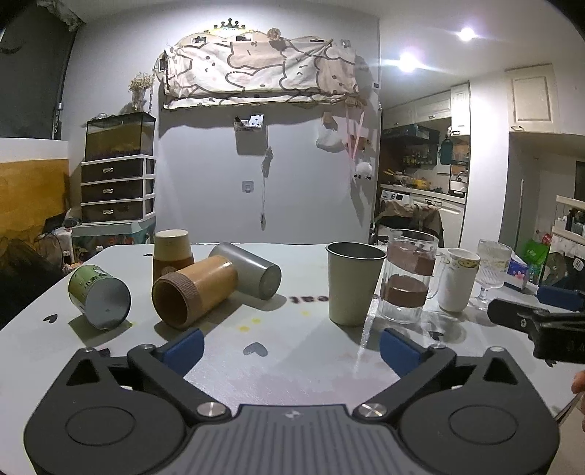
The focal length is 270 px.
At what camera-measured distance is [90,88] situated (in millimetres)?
883

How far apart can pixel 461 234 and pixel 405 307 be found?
1977 millimetres

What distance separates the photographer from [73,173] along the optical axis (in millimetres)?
1017

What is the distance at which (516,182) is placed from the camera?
134.3cm

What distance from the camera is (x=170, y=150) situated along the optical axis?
3.630 feet

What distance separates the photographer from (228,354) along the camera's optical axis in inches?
11.33

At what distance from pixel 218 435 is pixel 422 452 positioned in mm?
45

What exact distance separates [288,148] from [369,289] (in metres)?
1.042

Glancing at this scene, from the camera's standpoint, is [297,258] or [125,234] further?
[125,234]

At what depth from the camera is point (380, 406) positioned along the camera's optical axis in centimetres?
6.2

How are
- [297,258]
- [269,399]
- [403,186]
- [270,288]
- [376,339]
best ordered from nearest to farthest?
[269,399]
[376,339]
[270,288]
[297,258]
[403,186]

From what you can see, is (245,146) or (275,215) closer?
(245,146)

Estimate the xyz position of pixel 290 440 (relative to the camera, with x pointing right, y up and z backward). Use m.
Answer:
(0.000, -0.038, -0.051)

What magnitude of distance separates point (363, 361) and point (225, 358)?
0.499 ft

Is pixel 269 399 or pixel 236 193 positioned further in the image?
pixel 236 193

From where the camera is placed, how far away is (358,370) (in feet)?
0.890

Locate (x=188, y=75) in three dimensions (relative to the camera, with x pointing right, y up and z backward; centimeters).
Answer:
(-47.6, 87.9, -96.1)

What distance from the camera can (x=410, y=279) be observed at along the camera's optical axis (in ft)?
1.130

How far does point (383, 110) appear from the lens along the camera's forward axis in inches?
118.55

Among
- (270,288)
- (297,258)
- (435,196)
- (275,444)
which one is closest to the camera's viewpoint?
(275,444)

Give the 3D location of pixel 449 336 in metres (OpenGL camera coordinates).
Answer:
(0.223, -0.099, -0.330)

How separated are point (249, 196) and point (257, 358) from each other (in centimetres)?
106.4

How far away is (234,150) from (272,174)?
21.6cm
